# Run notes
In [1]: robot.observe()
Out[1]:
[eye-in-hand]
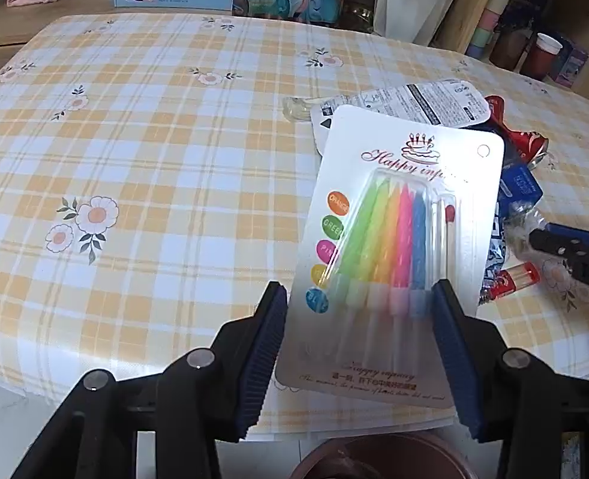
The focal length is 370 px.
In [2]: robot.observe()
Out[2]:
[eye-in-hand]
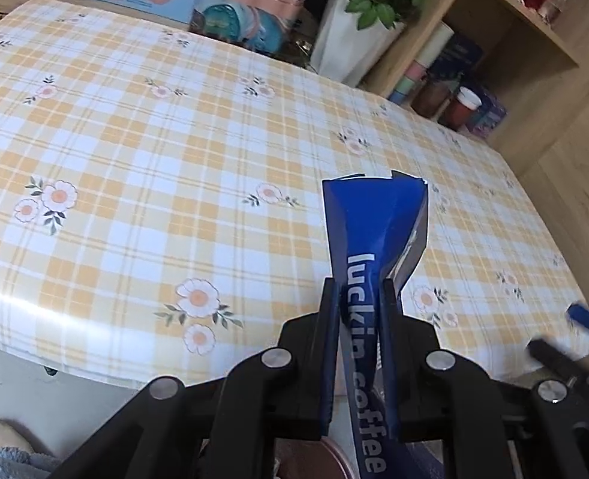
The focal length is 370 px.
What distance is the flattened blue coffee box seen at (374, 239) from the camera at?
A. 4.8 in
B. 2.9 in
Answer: A
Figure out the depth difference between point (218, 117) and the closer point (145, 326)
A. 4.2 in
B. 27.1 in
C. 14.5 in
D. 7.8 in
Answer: D
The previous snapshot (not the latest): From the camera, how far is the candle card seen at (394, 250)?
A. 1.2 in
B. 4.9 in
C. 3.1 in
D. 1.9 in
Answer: B
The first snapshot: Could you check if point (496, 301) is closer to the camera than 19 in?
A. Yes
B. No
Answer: A
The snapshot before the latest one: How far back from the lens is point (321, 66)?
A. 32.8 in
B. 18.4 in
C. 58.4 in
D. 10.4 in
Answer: B
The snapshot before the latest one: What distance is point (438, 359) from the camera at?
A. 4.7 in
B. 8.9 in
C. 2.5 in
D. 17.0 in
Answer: A
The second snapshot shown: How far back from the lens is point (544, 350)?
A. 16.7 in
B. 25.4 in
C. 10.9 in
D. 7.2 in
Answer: D
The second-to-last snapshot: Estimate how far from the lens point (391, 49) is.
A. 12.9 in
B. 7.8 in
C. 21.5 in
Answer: C
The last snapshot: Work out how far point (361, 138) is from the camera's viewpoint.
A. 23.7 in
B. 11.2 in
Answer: A
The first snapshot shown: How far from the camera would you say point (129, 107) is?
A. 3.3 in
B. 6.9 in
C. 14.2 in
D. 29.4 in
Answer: C
